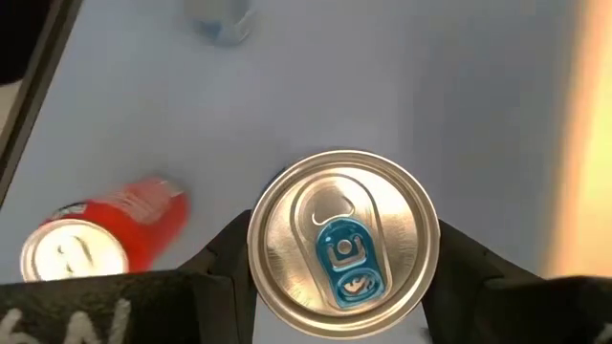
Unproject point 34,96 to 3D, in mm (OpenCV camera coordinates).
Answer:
(-234, -66, 260)

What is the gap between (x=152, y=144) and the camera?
0.905 ft

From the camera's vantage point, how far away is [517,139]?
32.6 centimetres

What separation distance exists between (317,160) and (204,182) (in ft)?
0.748

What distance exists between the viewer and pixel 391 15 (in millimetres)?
291

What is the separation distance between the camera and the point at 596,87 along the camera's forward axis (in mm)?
326

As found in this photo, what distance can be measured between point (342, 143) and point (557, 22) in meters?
0.254

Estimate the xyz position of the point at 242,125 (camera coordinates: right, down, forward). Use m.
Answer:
(-0.062, -0.045, 0.288)

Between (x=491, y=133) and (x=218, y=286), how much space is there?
342 mm

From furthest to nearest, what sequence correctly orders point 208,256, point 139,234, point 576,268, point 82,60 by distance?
point 576,268, point 82,60, point 139,234, point 208,256

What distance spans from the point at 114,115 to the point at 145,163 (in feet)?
0.162

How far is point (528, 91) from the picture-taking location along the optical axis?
1.047ft

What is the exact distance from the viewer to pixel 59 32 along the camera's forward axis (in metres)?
0.256

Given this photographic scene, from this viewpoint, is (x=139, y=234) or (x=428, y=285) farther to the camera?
(x=139, y=234)

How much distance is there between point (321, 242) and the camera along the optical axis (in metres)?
0.082

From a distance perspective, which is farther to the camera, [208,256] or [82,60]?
[82,60]

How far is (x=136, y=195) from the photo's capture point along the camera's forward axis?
0.217 m

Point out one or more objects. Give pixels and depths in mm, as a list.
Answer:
- slim blue-and-silver can (341, 250): 82 mm
